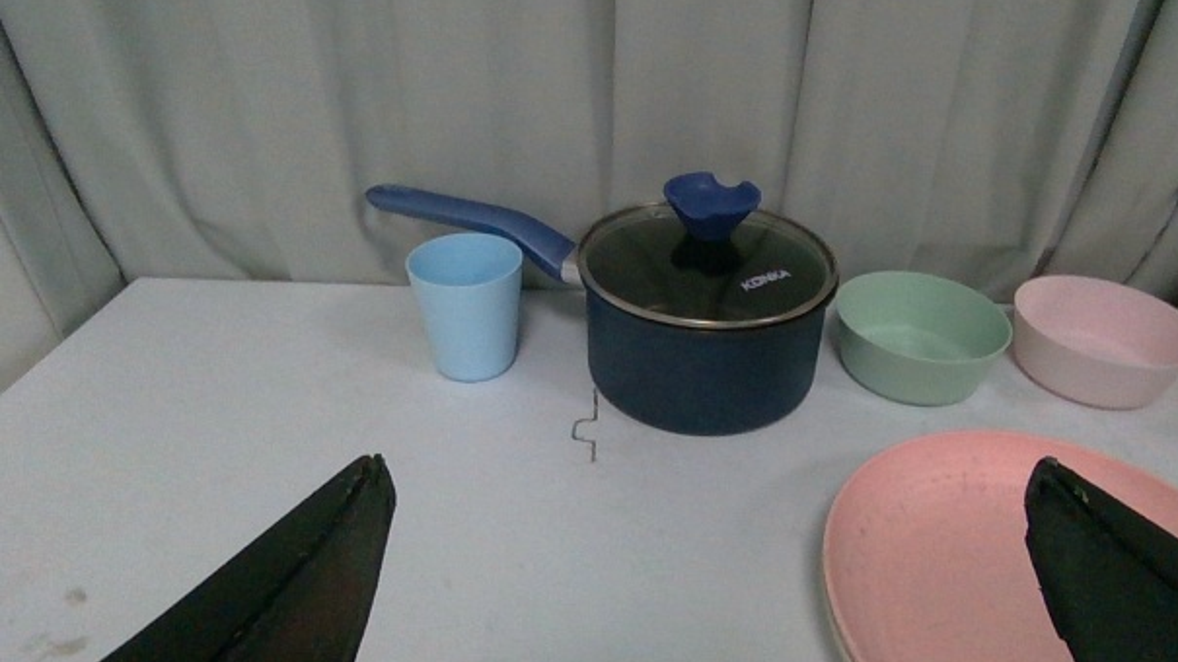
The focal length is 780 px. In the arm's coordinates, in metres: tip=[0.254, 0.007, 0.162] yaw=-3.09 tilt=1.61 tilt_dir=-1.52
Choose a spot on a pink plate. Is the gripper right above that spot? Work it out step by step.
Pink plate: at (955, 649)
Spot straight below the gripper: below the picture
Offset right in the picture ≈ 0.156 m
Offset up in the picture ≈ 0.161 m
Picture right, in the arm's axes = (cos(yaw), sin(yaw)) = (cos(-3.09), sin(-3.09)) = (-0.999, -0.052)
Picture up, in the arm's axes = (-sin(yaw), cos(yaw)) = (0.052, -0.999)
Move = offset right × picture right + offset up × picture up = 0.156 × (-0.999, -0.052) + 0.161 × (0.052, -0.999) = (-0.147, -0.169) m
New position = tip + move = (0.254, 0.007) + (-0.147, -0.169) = (0.107, -0.162) m
Distance to move = √((-0.147)² + (-0.169)²) = 0.224 m
Lined up (within 0.02 m)? 0.224 ≥ 0.02, so no
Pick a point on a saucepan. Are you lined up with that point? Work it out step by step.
Saucepan: at (690, 259)
Spot straight below the gripper: below the picture
Offset right in the picture ≈ 0.042 m
Offset up in the picture ≈ 0.379 m
Picture right, in the arm's axes = (cos(yaw), sin(yaw)) = (cos(-3.09), sin(-3.09)) = (-0.999, -0.052)
Picture up, in the arm's axes = (-sin(yaw), cos(yaw)) = (0.052, -0.999)
Move = offset right × picture right + offset up × picture up = 0.042 × (-0.999, -0.052) + 0.379 × (0.052, -0.999) = (-0.022, -0.381) m
New position = tip + move = (0.254, 0.007) + (-0.022, -0.381) = (0.232, -0.374) m
Distance to move = √((-0.022)² + (-0.381)²) = 0.382 m
Lined up (within 0.02 m)? 0.382 ≥ 0.02, so no
